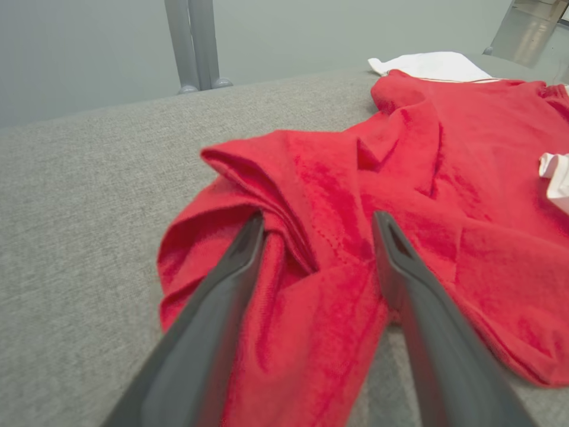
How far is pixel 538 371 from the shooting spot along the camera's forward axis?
94 millimetres

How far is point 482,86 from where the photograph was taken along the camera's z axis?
271 mm

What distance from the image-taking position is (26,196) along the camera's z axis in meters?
0.149

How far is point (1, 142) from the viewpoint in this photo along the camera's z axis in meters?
0.185

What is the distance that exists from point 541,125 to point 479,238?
0.644ft

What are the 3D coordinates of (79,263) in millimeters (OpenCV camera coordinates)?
(-83, 20, 123)

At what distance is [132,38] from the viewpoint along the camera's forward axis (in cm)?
43.5

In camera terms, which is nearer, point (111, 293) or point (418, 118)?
point (111, 293)

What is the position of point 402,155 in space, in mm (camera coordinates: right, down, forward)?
(69, -34, 161)

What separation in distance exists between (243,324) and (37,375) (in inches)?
2.79

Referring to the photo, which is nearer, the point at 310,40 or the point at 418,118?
the point at 418,118

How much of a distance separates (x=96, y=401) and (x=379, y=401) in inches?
3.48

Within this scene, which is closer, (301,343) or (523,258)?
(301,343)

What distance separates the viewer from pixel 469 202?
0.458 feet

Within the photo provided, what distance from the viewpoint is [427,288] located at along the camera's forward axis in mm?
71

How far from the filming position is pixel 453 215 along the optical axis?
0.391 feet

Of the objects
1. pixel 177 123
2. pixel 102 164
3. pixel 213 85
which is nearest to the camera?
pixel 102 164

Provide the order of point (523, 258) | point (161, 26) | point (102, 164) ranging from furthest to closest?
point (161, 26) → point (102, 164) → point (523, 258)

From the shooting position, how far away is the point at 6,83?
0.395 m

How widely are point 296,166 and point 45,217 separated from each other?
0.118 m

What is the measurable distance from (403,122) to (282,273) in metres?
0.131

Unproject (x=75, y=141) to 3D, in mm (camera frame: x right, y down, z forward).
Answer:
(-131, -45, 188)

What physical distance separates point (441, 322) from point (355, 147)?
0.273ft
